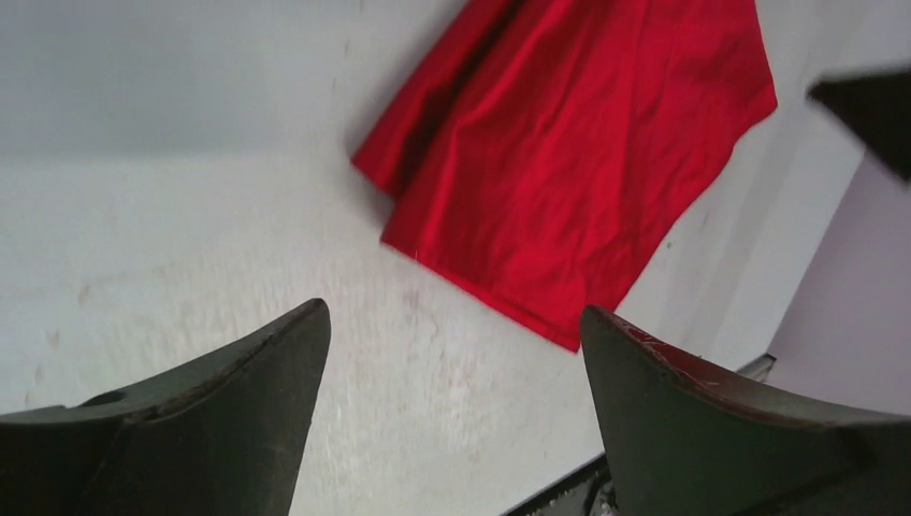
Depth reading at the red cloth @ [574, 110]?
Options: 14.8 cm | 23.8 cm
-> 23.8 cm
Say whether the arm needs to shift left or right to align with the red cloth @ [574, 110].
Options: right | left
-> right
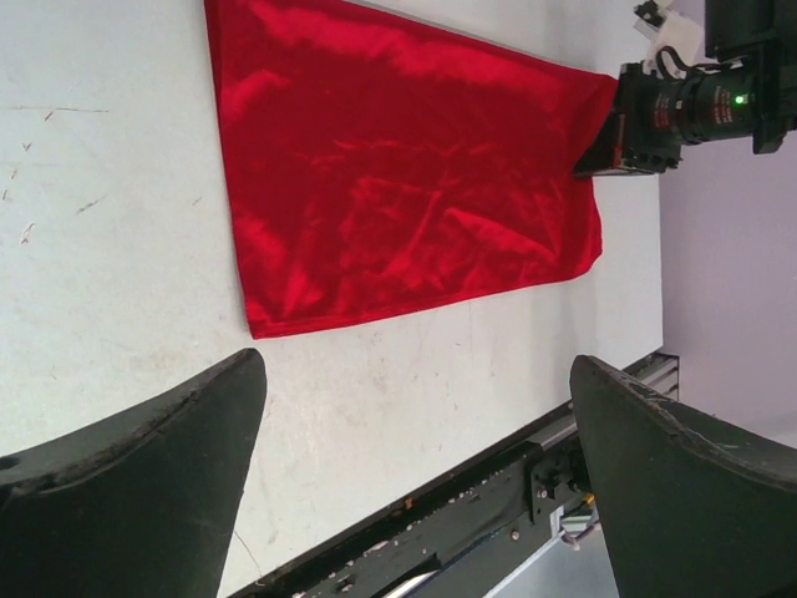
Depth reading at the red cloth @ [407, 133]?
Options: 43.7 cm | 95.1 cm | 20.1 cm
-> 43.7 cm
